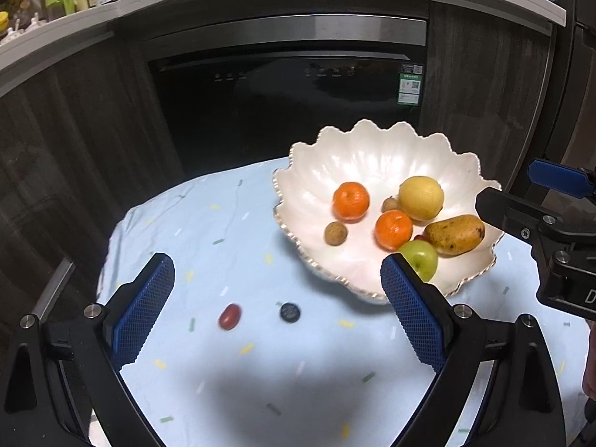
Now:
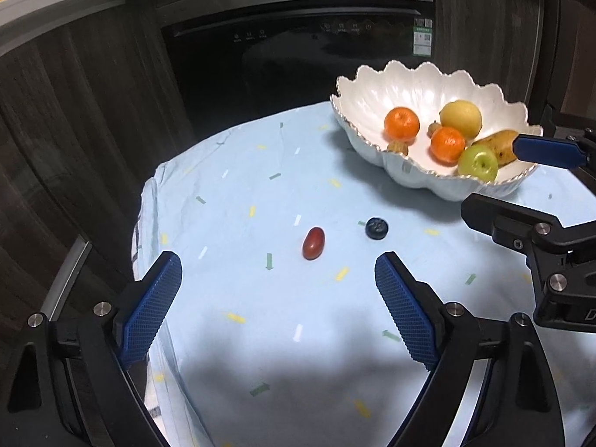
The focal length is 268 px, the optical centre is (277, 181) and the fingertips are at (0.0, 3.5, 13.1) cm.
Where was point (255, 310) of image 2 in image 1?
[174, 362]
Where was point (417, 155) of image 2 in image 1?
[359, 236]
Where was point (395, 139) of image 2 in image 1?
[340, 216]
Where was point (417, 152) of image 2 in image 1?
[362, 232]
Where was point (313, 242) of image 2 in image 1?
[228, 317]
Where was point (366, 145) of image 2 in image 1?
[289, 237]
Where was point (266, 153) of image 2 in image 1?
[217, 214]
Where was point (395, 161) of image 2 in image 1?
[308, 263]
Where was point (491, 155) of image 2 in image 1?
[431, 255]
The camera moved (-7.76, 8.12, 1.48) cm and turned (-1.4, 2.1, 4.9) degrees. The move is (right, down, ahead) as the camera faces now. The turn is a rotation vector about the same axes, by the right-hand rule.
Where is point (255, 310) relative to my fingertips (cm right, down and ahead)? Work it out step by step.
Same point in image 1: (174, 362)
Lens distortion: too large to triangulate
Estimated depth ≈ 19.4 cm
Right of the camera ≈ -1.7 cm
Down from the camera ≈ 10.2 cm
From the fingertips = (right, down, depth) - fingertips = (-1.7, 10.2, 19.4) - (0.0, 3.5, 13.1) = (-1.7, 6.7, 6.3) cm
Between the fingers? no
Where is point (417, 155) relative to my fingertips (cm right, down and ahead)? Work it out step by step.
Same point in image 1: (359, 236)
Lens distortion: too large to triangulate
Estimated depth ≈ 29.5 cm
Right of the camera ≈ 17.0 cm
Down from the camera ≈ -3.2 cm
From the fingertips = (right, down, depth) - fingertips = (17.0, -3.2, 29.5) - (0.0, 3.5, 13.1) = (17.0, -6.7, 16.4) cm
Between the fingers? no
